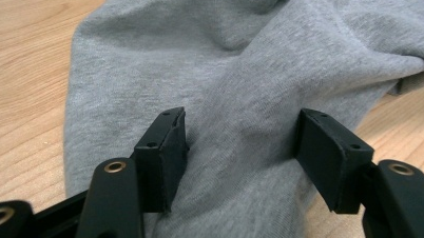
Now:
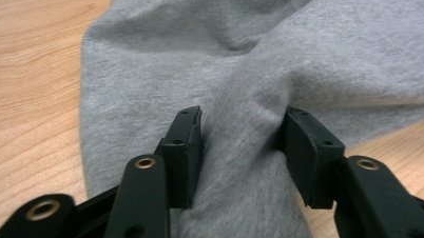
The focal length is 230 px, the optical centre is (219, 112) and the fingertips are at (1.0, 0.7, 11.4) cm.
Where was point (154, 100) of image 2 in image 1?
[141, 99]
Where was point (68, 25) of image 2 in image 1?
[41, 26]
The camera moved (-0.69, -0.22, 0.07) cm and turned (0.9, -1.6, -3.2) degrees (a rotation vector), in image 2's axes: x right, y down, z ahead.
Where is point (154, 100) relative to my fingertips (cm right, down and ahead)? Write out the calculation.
Same point in image 1: (141, 99)
Lens distortion: small
Corrected for the turn = (141, 99) rotated by (-0.9, 1.6, 3.2) degrees = (149, 99)
Parallax in x = 149 - 154 = -5 px, too small to triangulate
Depth by eye ≈ 10.6 cm
Right of the camera = (x - centre x) · depth / focal length = (154 - 219) · 10.6 / 230 = -3.0 cm
Down from the camera = (y - centre y) · depth / focal length = (100 - 112) · 10.6 / 230 = -0.6 cm
Offset = (right, down, depth) - fingertips = (-3.0, -0.6, 10.6) - (1.0, 0.7, 11.4) = (-4.0, -1.3, -0.8) cm
Between the fingers? maybe
